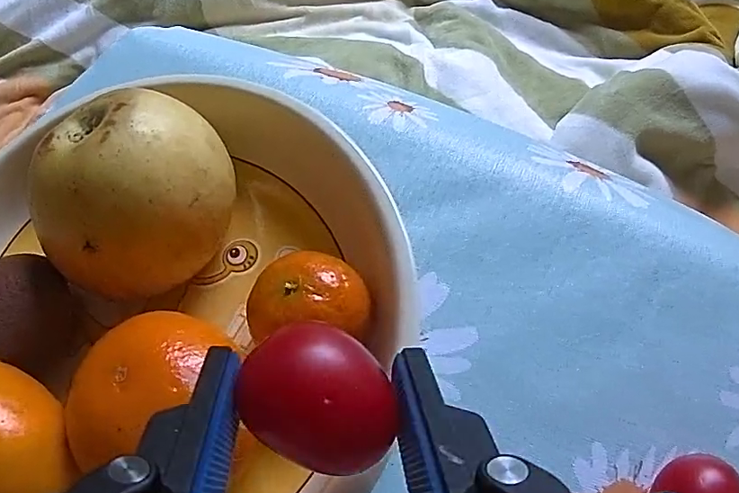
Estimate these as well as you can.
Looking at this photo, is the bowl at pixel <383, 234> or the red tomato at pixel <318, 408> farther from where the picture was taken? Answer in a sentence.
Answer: Between the bowl at pixel <383, 234> and the red tomato at pixel <318, 408>, the object deeper in the scene is the bowl.
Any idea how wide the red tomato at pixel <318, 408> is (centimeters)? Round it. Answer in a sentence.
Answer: Side to side, the width of the red tomato at pixel <318, 408> is about 3 cm.
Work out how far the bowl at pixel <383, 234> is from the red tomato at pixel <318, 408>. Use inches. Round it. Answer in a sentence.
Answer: The red tomato at pixel <318, 408> lies at a distance from the bowl at pixel <383, 234> of about 3 in.
